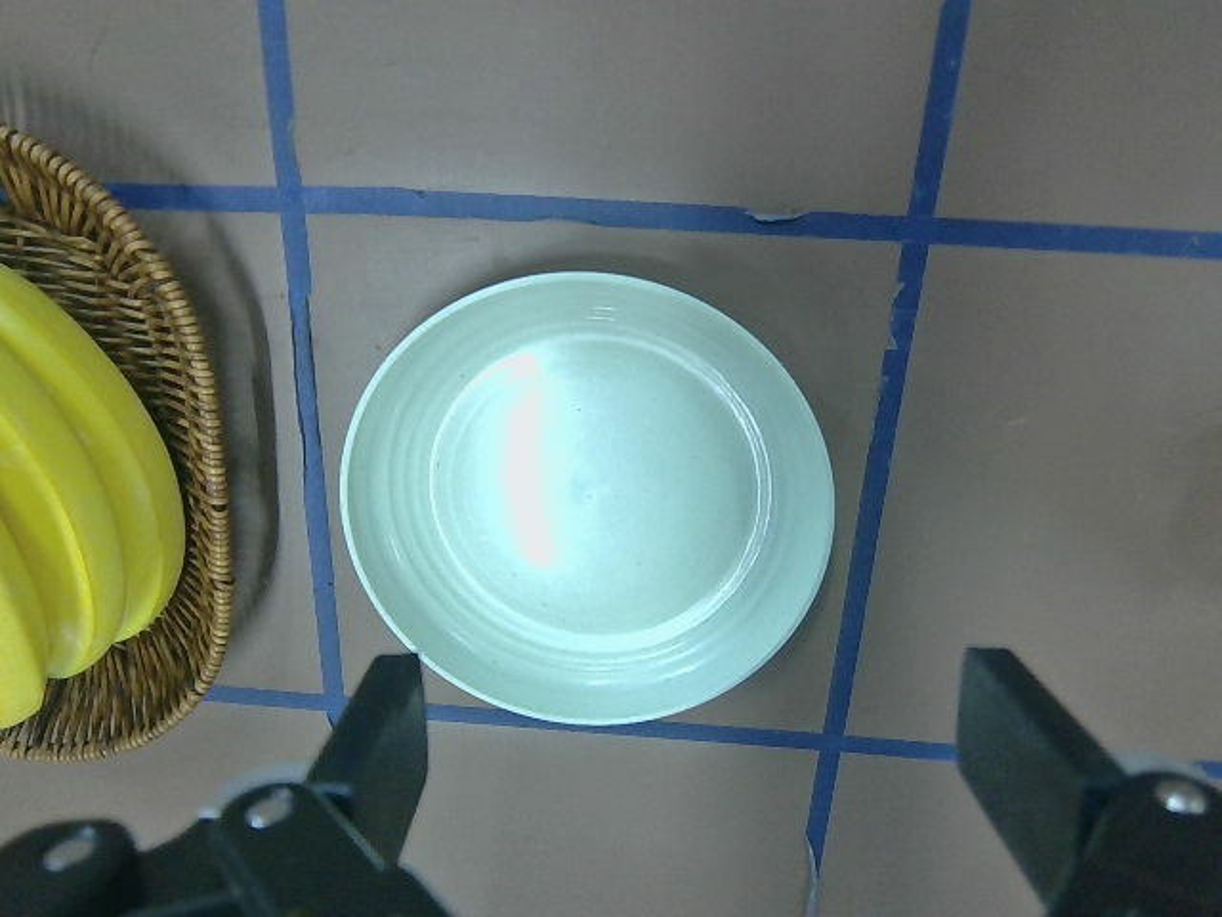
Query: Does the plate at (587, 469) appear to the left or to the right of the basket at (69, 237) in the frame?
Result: right
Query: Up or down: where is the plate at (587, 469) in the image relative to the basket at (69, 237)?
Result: down
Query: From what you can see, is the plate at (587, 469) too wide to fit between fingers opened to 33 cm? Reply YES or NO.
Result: NO
